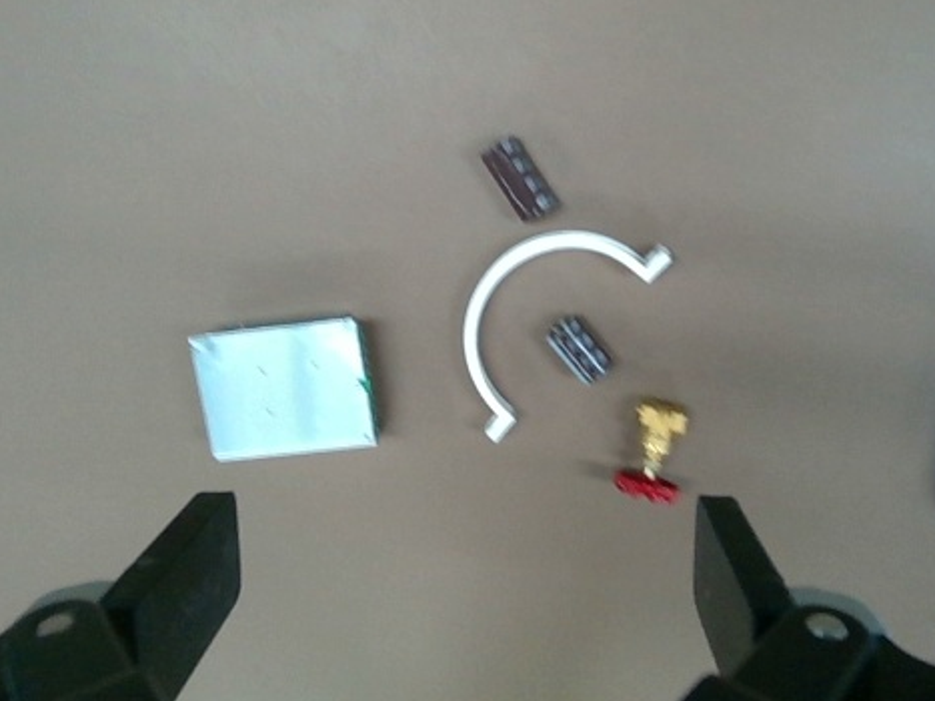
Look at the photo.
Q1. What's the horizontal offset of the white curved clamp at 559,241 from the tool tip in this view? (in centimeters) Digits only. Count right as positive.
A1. +4.3

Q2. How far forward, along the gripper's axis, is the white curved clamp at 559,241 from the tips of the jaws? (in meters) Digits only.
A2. 0.427

